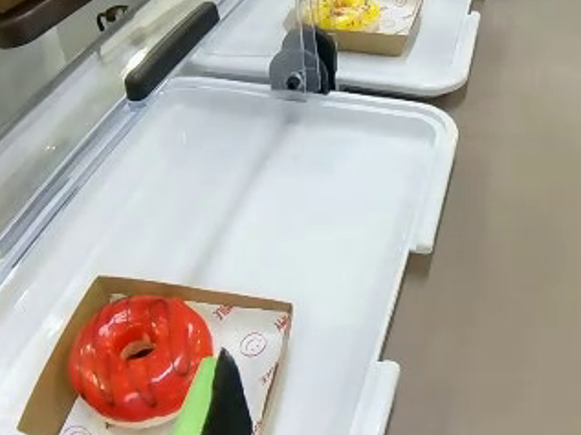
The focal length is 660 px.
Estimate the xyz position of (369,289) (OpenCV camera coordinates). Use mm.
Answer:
(55, 51, 465)

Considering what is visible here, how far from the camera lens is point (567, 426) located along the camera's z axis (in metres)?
0.374

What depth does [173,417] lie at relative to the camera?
38.3cm

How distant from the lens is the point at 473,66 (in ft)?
2.245

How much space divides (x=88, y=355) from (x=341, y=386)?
0.522ft

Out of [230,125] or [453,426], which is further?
[230,125]

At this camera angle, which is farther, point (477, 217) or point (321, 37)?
point (321, 37)

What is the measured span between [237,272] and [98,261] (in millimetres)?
113

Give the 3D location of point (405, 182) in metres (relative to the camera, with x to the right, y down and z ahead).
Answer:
(0.095, -0.028, 0.543)

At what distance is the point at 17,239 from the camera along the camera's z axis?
0.268 metres

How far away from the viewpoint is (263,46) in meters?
0.712

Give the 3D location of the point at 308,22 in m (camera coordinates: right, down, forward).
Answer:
(0.015, -0.177, 0.590)

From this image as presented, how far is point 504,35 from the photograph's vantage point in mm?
728

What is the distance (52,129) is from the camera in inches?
13.09

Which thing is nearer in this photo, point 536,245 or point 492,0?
point 536,245

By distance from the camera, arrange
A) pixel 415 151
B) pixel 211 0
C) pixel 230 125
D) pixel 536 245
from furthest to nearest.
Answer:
pixel 230 125
pixel 415 151
pixel 536 245
pixel 211 0

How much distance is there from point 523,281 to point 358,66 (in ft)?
1.012

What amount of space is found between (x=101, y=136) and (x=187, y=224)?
0.223 metres

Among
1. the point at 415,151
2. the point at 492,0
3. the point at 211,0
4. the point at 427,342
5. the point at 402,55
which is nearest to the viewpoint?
the point at 211,0

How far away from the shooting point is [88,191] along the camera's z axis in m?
0.567

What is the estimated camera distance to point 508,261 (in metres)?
0.480

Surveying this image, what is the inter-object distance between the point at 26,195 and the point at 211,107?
37.3 centimetres

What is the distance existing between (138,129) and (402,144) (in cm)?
25.1
